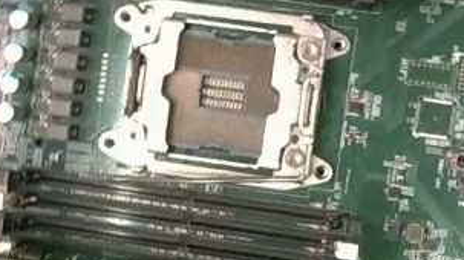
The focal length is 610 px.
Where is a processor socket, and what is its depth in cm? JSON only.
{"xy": [224, 78], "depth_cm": 26.5}
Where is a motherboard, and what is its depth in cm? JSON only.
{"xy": [169, 113], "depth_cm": 26.3}
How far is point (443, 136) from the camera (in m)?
0.264
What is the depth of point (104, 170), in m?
0.269
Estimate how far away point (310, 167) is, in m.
0.265
